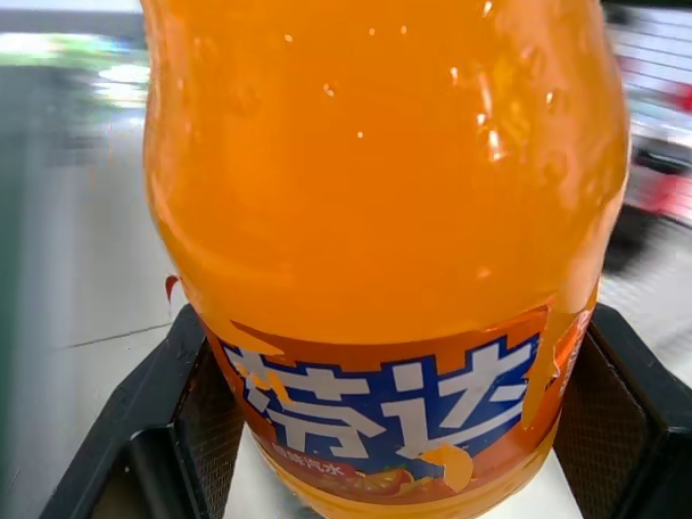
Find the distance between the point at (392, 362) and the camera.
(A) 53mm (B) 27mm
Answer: A
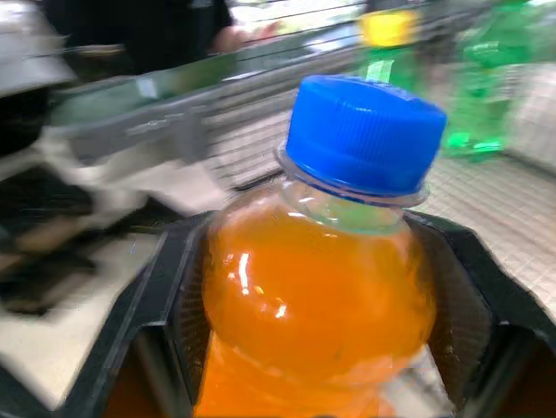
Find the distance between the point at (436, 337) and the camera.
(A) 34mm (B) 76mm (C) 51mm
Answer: B
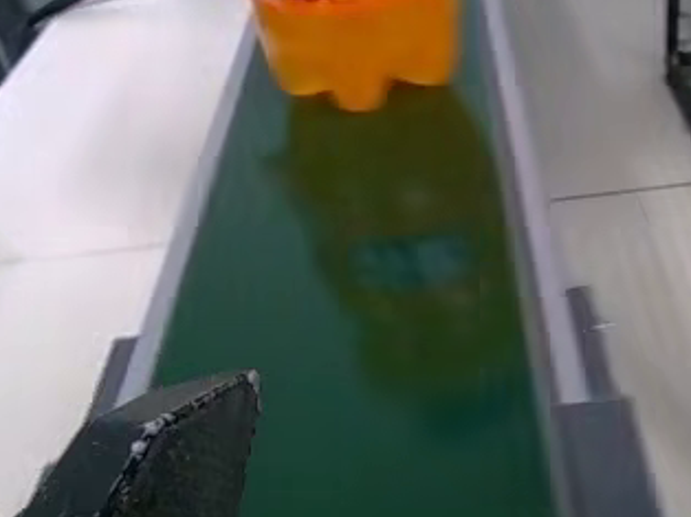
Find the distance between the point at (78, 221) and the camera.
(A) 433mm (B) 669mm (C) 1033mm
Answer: A
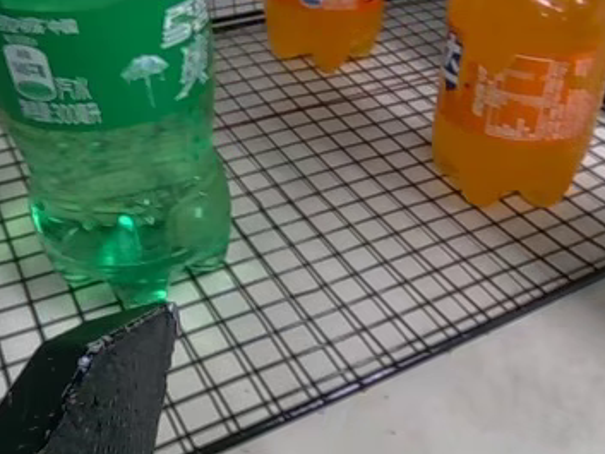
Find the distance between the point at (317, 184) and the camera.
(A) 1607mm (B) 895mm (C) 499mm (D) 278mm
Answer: D
